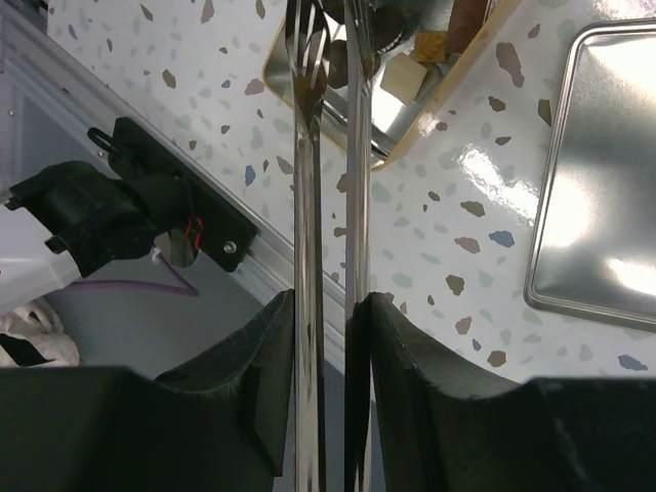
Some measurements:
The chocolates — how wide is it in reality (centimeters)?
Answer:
2.8 cm
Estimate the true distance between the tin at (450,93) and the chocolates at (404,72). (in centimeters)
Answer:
3.8 cm
